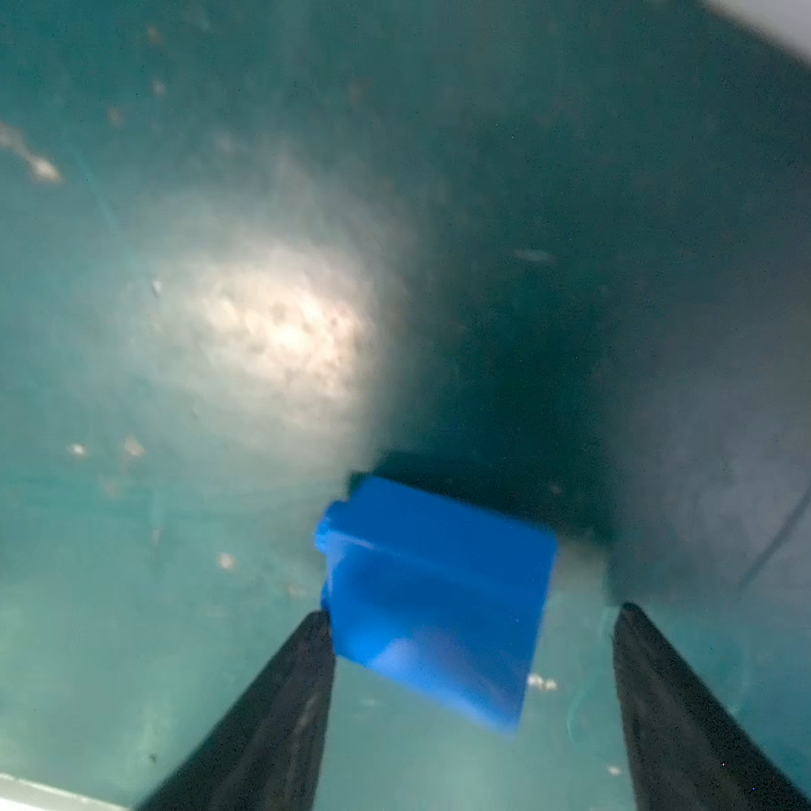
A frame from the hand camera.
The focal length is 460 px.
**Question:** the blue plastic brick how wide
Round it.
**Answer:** Probably around 4 centimetres.

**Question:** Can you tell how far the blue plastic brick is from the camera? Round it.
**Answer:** The depth is 8 centimetres.

